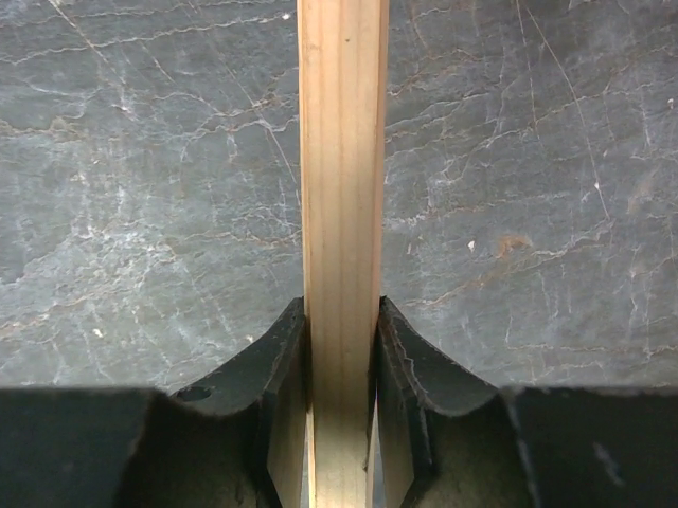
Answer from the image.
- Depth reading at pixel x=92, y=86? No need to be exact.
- 19cm
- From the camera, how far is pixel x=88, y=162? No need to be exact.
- 20cm
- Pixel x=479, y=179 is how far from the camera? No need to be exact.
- 23cm
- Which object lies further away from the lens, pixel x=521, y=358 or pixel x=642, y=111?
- pixel x=521, y=358
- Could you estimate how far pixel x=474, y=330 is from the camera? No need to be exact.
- 25cm
